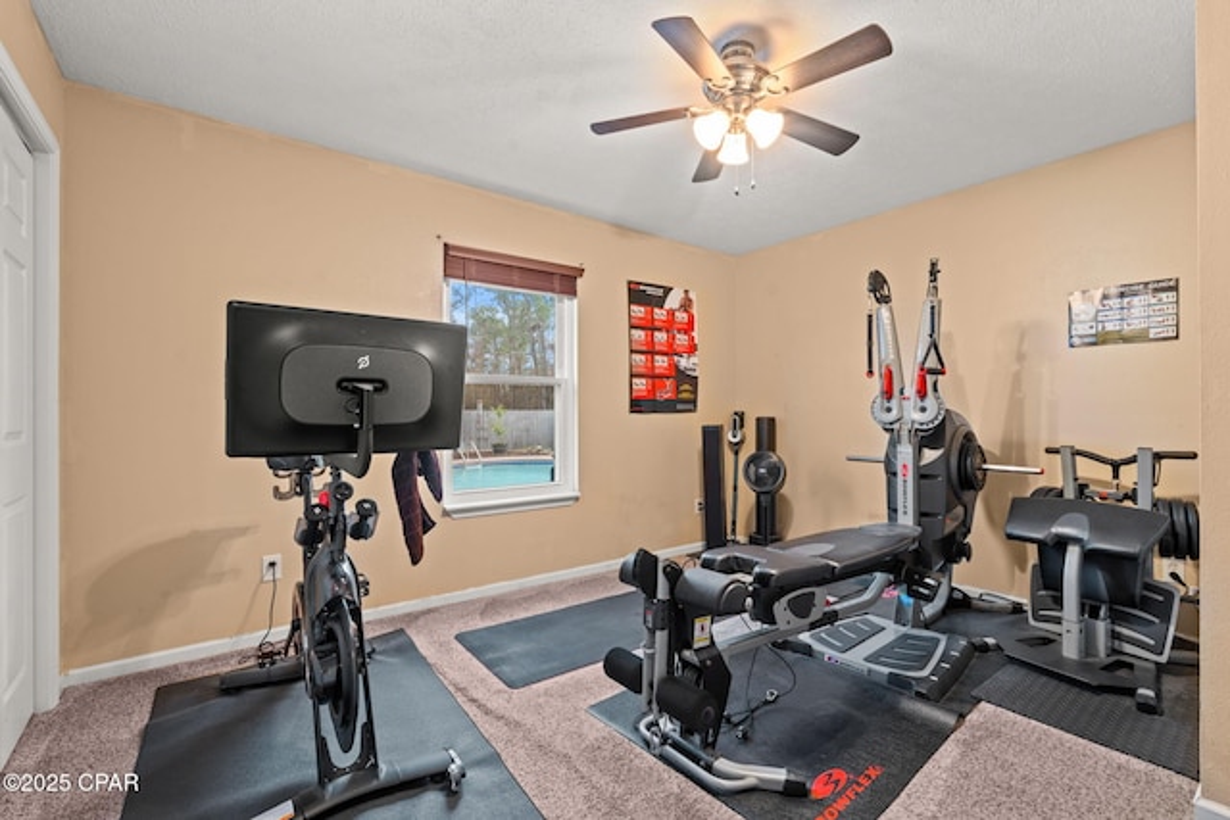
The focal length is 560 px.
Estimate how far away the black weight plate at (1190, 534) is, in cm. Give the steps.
Edges: (1188, 500), (1188, 559)
Physical span ≈ 26.2 cm
Span in the image = 559 - 500 = 59 px
Distance from the camera = focal length × physical span / span in the image = 560 × 26.2 / 59 = 248.7 cm
